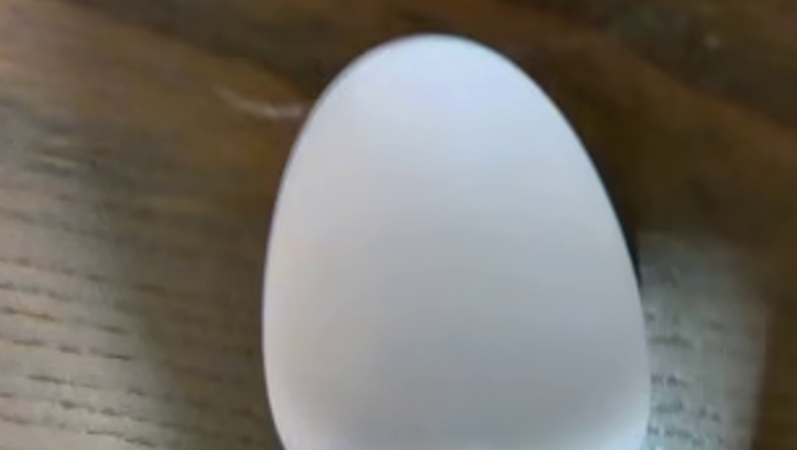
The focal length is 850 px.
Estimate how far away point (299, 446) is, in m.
0.076
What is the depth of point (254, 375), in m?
0.083
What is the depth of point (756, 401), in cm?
8.6
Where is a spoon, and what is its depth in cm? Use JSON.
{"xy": [453, 307], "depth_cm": 7.0}
